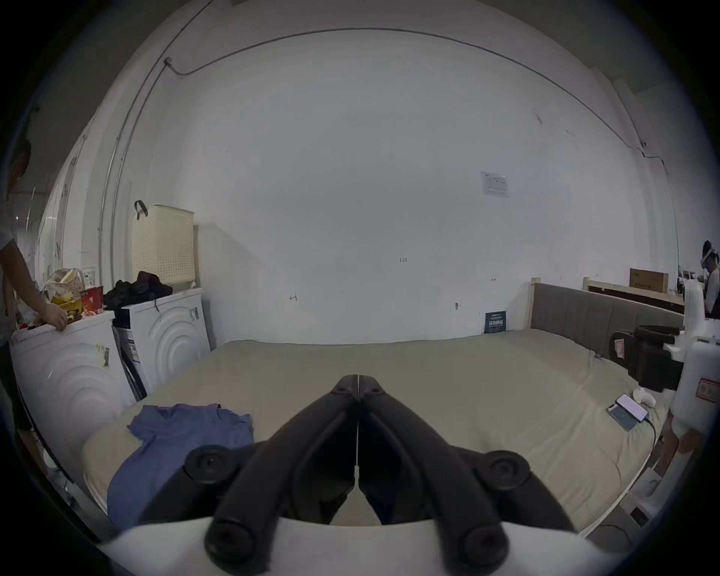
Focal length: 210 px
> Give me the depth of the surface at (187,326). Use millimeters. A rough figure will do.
915
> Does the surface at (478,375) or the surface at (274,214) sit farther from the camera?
surface at (274,214)
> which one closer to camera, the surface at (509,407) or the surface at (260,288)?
surface at (509,407)
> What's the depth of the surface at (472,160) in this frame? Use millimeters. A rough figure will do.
1094
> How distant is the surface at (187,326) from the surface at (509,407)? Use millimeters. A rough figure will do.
1496
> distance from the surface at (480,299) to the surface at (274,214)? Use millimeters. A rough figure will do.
1360
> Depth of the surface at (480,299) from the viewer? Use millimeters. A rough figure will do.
1206
